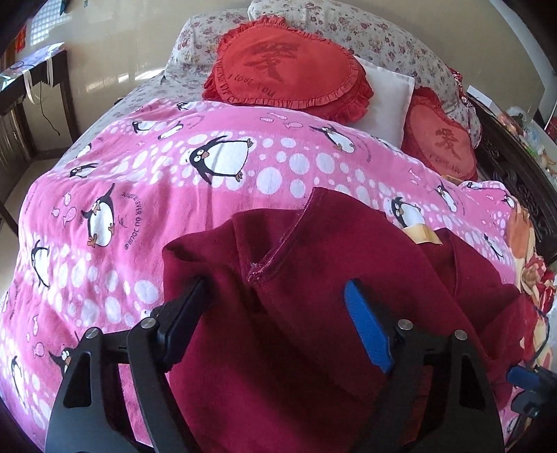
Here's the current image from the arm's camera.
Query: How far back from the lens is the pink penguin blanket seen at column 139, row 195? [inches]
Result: Approx. 5.7 inches.
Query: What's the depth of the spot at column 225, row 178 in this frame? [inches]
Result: Approx. 6.2 inches.
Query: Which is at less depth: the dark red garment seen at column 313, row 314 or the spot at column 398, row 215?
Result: The dark red garment seen at column 313, row 314.
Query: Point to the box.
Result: Not in this picture.
